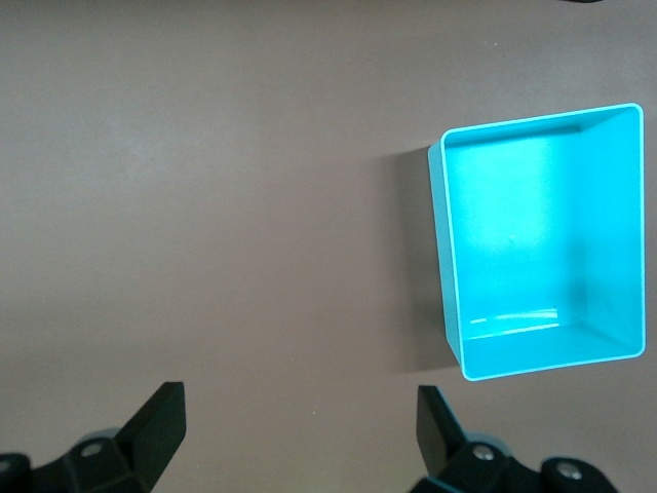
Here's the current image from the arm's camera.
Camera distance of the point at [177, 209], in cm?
59.3 cm

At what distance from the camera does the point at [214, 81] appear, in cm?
56.5 cm

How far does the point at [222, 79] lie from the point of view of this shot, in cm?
56.4 cm

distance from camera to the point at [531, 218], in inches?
23.7 in

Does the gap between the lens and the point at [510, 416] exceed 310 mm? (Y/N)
Y

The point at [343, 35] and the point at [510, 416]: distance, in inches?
25.6 in

